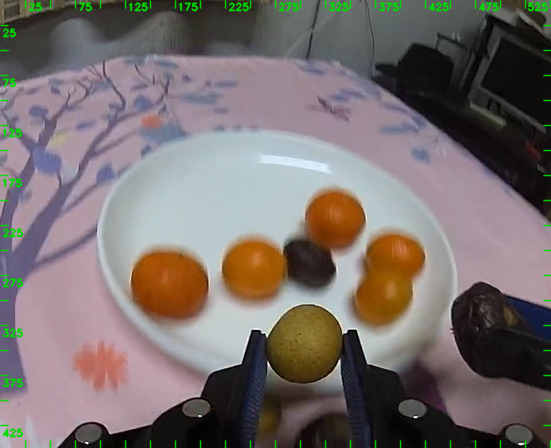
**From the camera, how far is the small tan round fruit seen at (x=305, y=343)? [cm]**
approx. 11 cm

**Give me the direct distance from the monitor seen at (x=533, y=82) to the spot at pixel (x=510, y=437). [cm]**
approx. 152 cm

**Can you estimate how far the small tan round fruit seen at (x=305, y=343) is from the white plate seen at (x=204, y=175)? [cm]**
approx. 22 cm

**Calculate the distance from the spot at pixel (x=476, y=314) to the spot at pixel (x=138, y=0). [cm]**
approx. 104 cm

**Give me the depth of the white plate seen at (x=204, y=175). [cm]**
approx. 30 cm

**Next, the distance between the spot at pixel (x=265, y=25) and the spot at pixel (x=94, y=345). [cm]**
approx. 109 cm

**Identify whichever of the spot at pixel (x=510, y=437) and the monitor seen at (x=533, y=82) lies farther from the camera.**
the monitor seen at (x=533, y=82)

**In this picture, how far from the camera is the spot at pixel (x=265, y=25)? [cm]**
approx. 101 cm

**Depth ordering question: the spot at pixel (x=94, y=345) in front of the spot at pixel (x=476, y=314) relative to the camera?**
no

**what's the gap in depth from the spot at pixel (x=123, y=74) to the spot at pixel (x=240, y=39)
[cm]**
approx. 54 cm

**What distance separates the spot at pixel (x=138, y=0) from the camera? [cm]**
approx. 78 cm

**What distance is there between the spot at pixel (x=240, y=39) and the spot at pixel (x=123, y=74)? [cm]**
approx. 66 cm

